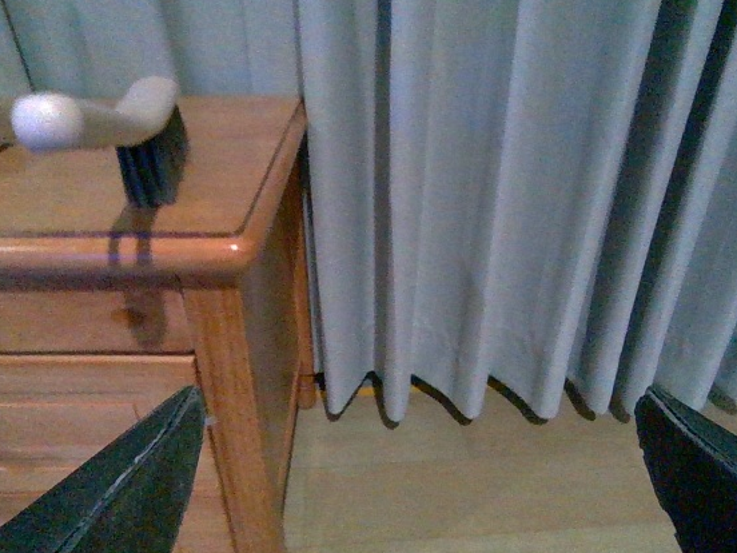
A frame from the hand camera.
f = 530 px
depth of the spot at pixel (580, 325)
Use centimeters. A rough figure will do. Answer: 87 centimeters
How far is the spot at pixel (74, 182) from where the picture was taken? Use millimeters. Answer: 434 millimeters
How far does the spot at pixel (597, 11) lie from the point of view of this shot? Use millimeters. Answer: 613 millimeters
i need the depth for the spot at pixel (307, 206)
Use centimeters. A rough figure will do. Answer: 74 centimeters
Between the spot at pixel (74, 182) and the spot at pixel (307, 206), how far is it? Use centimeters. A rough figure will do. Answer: 34 centimeters
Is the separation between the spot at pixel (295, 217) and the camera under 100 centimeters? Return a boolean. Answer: True
